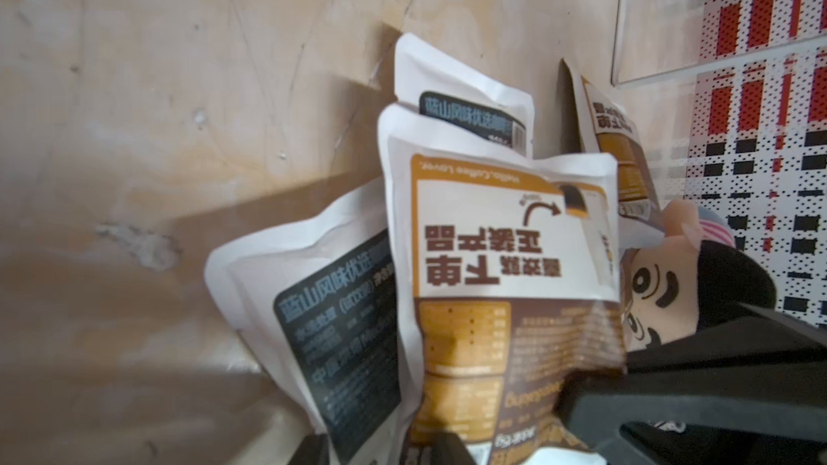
Question: If the robot exchanged the positions of the dark grey pouch at (334, 337) and the brown-orange pouch at (490, 274), would the brown-orange pouch at (490, 274) appear on the left or right of the dark grey pouch at (334, 337)?
a. left b. right
Answer: a

Question: If the robot exchanged the positions of the dark grey pouch at (334, 337) and the brown-orange pouch at (490, 274), would the brown-orange pouch at (490, 274) appear on the left or right of the dark grey pouch at (334, 337)?
a. right b. left
Answer: b

